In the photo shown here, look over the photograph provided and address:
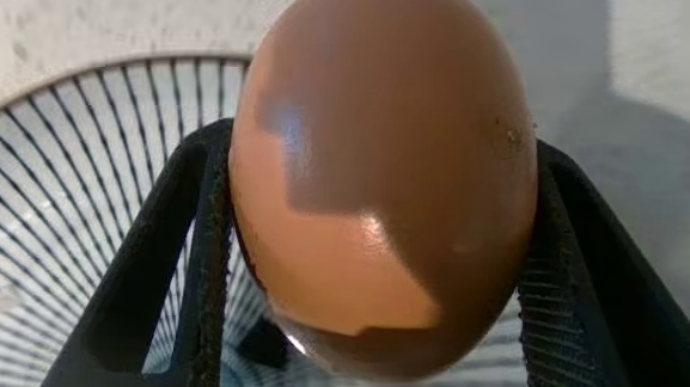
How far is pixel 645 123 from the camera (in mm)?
235

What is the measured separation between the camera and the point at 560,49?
23.6cm

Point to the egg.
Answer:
[383, 166]

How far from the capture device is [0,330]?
0.643 ft

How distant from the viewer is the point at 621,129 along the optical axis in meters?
0.235

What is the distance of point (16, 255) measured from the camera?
197 millimetres

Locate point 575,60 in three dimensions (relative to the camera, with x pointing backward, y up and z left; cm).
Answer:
(-23.6, 4.0, -6.9)

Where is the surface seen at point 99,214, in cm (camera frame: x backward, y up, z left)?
(-20.1, -0.6, 6.5)

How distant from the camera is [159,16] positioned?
225 mm

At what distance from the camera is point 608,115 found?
0.771 feet

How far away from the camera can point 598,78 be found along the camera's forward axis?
0.236 metres
